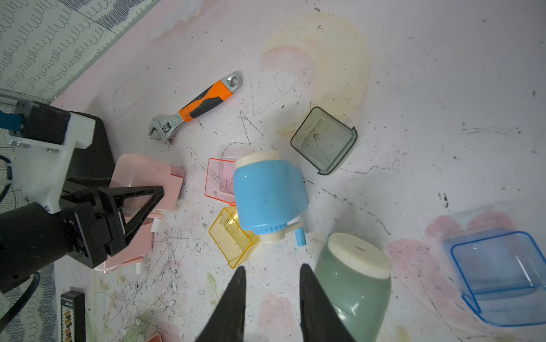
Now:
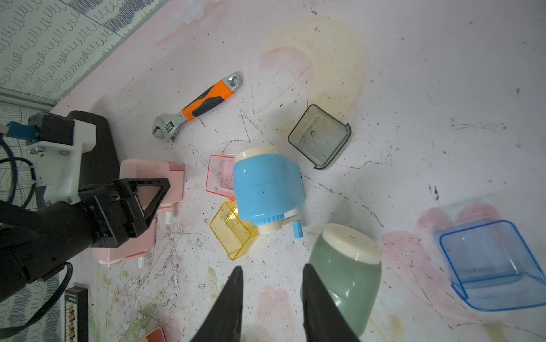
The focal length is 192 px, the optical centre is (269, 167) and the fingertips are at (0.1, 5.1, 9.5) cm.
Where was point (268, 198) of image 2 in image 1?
[271, 207]
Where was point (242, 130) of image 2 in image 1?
[242, 132]
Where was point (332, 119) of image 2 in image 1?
[336, 121]
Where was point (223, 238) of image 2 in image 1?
[222, 244]
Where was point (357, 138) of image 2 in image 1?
[363, 142]
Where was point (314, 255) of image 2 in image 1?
[319, 266]
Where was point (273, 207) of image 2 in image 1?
[275, 217]
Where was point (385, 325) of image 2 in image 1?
[392, 336]
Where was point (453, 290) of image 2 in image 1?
[463, 302]
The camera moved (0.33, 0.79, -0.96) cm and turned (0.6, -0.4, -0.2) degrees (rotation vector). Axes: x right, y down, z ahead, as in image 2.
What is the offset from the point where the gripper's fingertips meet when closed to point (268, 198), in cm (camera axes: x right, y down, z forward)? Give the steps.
Match in image 1: (271, 207)
Lens distortion: small
With the camera's turn undone = (271, 207) rotated by (-0.6, 0.4, 0.2) degrees = (272, 209)
Disparity in y = 209 - 198 = 11 px
Pixels from centre = 209 - 167 = 42 px
Depth = (focal length * move down - pixels from centre * move ahead) / disparity = (192 * 0.79 - 42 * (-0.96)) / 11 = (151.68 - (-40.32)) / 11 = 192 / 11 = 17.5 cm
Right of the camera: about -0.1 cm
Down from the camera: about 2.6 cm
From the fingertips = (right, down, depth) - fingertips = (-0.1, 2.6, 17.5) - (0.1, 5.1, 9.5) = (-0.2, -2.5, 8.0) cm
Would the fingertips close on that exact spot? no
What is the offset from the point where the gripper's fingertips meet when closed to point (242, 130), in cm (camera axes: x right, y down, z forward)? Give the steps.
Match in image 1: (242, 132)
Lens distortion: small
With the camera's turn undone = (242, 132) rotated by (-0.6, 0.4, 0.2) degrees = (244, 134)
Disparity in y = 134 - 130 = 4 px, too small to triangulate
Estimated depth: about 29.1 cm
Right of the camera: about -4.1 cm
Down from the camera: about -5.3 cm
From the fingertips = (right, down, depth) - fingertips = (-4.1, -5.3, 29.1) - (0.1, 5.1, 9.5) = (-4.2, -10.4, 19.6) cm
Would the fingertips close on that exact spot? no
